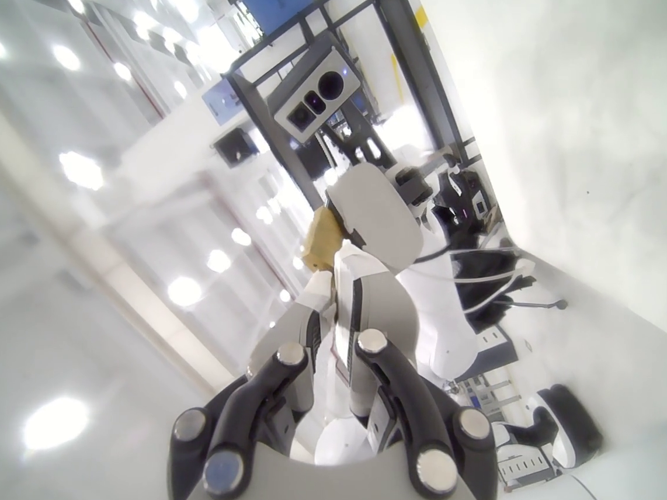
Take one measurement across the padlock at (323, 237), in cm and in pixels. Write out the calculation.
Physical span ≈ 3.2 cm
Edges: (311, 271), (333, 213)
Apparent span = √((333 − 311)² + (271 − 213)²) = 62 px
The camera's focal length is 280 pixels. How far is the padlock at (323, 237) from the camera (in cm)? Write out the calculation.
Distance from the camera = focal length × physical span / apparent span = 280 × 3.2 / 62 = 14.5 cm
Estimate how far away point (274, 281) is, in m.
5.737
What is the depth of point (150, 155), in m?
3.715
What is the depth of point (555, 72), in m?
0.257
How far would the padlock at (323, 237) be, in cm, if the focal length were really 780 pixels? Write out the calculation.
Distance from the camera = focal length × physical span / apparent span = 780 × 3.2 / 62 = 40.3 cm
